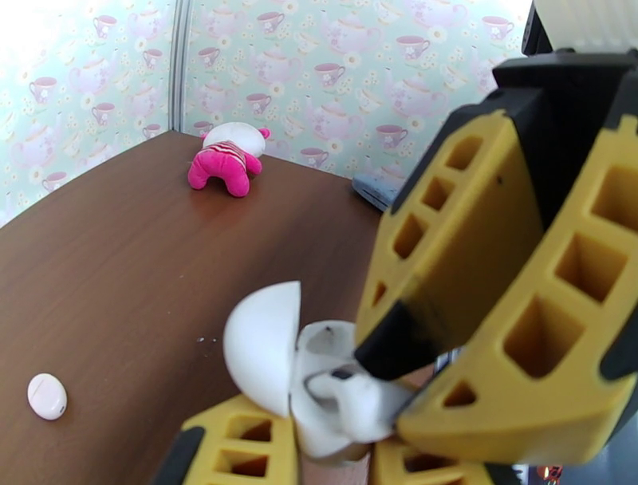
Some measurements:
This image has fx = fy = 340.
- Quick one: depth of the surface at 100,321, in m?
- about 0.297 m
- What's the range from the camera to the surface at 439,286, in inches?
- about 2.7 in
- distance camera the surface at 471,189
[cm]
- about 6.5 cm
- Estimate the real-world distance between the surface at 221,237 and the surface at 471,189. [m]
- about 0.440 m
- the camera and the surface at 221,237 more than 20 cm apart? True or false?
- true
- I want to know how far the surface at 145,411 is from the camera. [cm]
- about 23.4 cm
